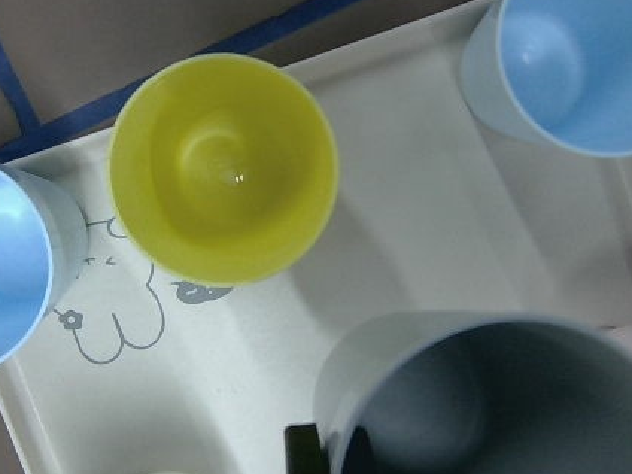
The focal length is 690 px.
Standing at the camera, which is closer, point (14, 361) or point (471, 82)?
point (471, 82)

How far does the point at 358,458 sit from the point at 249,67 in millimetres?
135

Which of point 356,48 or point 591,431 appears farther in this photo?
point 356,48

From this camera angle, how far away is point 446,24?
30.2 cm

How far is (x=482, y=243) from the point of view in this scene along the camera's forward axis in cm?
31.5

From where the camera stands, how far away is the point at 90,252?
30.6cm

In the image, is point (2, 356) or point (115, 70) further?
point (115, 70)

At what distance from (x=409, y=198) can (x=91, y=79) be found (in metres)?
0.150

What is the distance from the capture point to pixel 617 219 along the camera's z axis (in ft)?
1.045

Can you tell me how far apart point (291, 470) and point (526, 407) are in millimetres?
93

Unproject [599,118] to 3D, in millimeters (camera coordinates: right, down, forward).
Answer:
(109, -46, 273)

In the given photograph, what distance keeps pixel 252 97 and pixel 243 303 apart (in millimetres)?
96

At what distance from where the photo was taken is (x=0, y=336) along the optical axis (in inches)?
9.78

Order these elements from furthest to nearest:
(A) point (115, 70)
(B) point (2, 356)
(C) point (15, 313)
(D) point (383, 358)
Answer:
(A) point (115, 70)
(C) point (15, 313)
(B) point (2, 356)
(D) point (383, 358)

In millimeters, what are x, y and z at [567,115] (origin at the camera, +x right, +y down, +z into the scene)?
(105, -51, 296)

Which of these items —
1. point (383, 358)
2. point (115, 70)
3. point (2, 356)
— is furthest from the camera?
point (115, 70)

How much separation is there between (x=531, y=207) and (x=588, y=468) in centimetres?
15.9

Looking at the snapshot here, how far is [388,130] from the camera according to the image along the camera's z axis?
0.308 metres

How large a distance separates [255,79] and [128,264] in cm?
11.4

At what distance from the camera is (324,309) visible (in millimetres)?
314

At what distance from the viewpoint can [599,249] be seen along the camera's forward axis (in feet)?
1.048

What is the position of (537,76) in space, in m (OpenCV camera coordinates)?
(0.095, -0.069, 0.304)

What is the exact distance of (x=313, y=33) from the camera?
0.994 feet
